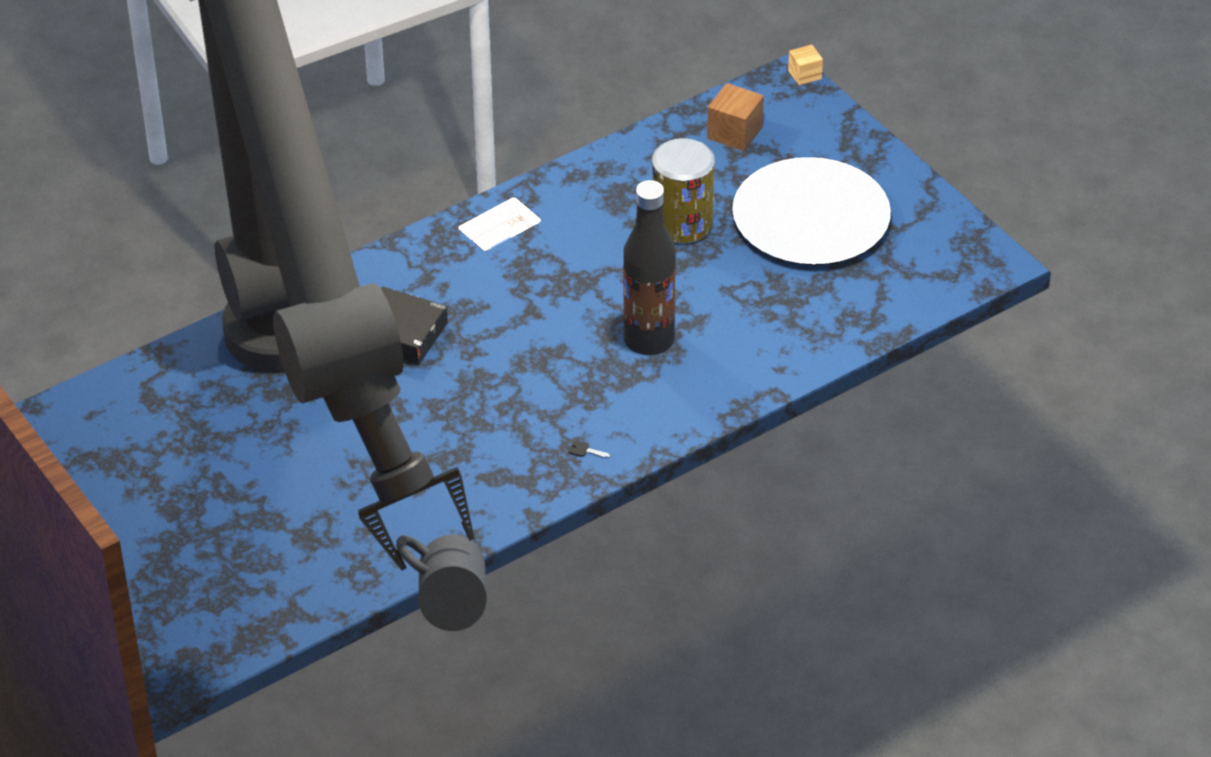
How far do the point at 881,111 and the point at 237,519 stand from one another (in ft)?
6.00

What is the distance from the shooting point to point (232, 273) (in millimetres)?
3565

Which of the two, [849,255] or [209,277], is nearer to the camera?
[849,255]

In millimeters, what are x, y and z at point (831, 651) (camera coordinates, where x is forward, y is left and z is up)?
(4226, -302, -365)

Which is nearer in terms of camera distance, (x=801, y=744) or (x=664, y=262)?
(x=664, y=262)

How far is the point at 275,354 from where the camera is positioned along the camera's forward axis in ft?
11.91

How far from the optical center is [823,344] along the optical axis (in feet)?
12.07

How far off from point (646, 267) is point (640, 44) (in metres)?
1.61

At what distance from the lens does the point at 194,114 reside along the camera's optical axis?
5010 millimetres

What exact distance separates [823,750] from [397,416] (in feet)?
2.79

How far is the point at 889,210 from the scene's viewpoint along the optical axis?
3817 millimetres

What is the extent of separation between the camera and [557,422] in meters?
3.59

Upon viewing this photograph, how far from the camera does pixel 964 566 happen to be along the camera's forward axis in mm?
4331

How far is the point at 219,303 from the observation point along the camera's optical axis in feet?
15.44

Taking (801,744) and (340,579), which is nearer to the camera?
(340,579)

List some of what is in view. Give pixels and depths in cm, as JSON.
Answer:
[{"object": "can", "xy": [686, 188], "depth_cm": 373.4}, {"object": "mug", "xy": [447, 580], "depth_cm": 315.7}]

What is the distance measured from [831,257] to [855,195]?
0.12 m

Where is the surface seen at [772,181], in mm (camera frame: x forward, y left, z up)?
(3864, -204, 241)
